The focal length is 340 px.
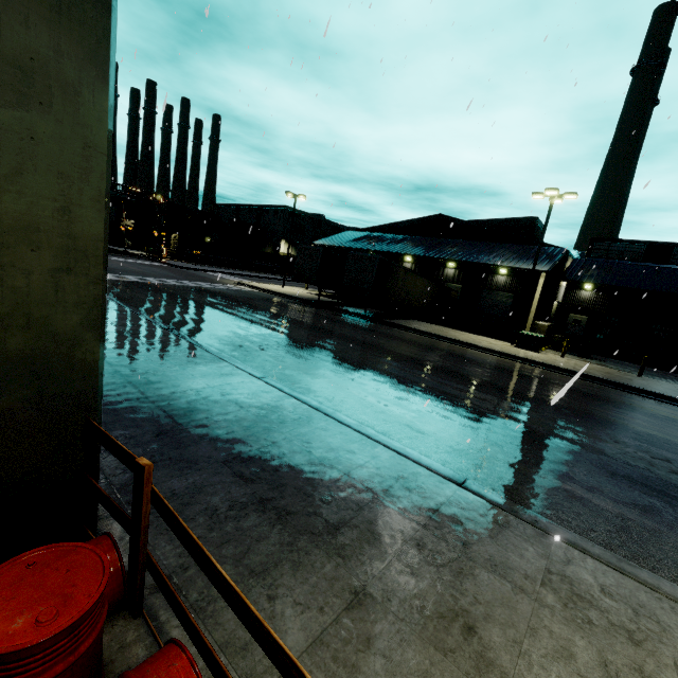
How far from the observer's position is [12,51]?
2.13 meters

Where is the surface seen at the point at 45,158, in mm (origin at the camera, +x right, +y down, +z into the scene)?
(-2048, -1258, 2361)

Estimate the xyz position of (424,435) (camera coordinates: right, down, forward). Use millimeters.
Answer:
(1838, 2089, 7305)

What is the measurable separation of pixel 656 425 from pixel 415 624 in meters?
12.8

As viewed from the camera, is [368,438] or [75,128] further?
[368,438]

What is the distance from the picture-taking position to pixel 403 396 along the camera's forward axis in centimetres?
957

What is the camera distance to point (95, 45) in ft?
7.90

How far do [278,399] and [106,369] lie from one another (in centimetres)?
369

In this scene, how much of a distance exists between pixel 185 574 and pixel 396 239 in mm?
36623

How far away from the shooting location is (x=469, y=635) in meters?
2.93

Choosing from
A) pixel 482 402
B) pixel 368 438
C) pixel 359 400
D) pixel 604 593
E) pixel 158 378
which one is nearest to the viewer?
pixel 604 593

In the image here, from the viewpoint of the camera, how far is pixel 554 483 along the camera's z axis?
6.27m

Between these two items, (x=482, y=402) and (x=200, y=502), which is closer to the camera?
(x=200, y=502)

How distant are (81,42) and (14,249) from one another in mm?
1505

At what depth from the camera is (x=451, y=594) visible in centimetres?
329

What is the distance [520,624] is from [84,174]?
529cm

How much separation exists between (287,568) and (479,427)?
6.41 m

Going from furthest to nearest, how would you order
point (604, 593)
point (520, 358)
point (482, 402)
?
1. point (520, 358)
2. point (482, 402)
3. point (604, 593)

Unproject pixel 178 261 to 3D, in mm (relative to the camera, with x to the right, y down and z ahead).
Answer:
(-24855, -12059, 52500)

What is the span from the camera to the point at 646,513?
583 centimetres

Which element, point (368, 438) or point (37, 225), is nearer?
point (37, 225)

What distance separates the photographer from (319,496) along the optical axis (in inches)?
172

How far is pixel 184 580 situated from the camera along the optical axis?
2973mm
